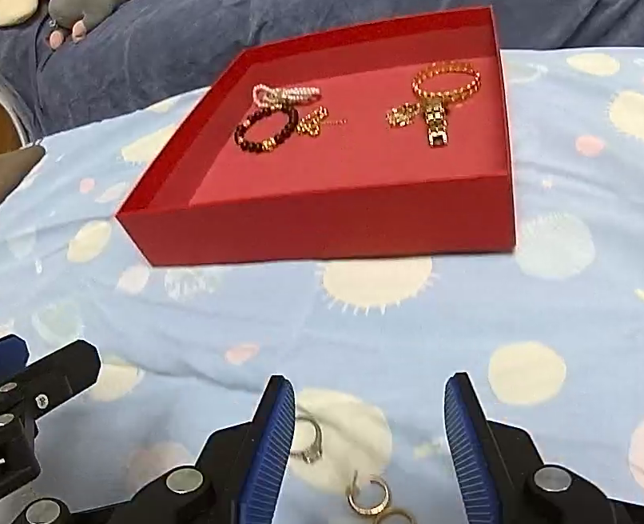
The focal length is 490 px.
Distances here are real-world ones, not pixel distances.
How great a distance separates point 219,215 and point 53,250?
0.717 ft

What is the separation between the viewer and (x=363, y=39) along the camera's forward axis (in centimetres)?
41.2

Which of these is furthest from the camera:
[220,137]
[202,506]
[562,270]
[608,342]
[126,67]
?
[126,67]

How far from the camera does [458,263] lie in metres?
0.254

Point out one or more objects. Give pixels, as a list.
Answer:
- ring [308, 441]

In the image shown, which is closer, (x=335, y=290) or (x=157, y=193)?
(x=335, y=290)

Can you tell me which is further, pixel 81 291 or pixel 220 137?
pixel 220 137

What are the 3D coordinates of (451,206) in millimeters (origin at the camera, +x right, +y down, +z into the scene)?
(62, -27, 230)

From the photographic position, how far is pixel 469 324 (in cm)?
22.6

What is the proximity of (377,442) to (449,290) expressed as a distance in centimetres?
8.8

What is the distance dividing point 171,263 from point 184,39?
789mm

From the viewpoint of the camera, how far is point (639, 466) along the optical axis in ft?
0.496

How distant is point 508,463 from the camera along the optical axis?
0.268 ft

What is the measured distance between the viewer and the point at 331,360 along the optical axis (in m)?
0.235

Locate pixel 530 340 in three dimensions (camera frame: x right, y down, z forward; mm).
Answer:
(95, 36, 209)

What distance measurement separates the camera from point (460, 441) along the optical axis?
3.94 inches

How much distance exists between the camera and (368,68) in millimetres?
431

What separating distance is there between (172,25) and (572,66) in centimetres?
85.7
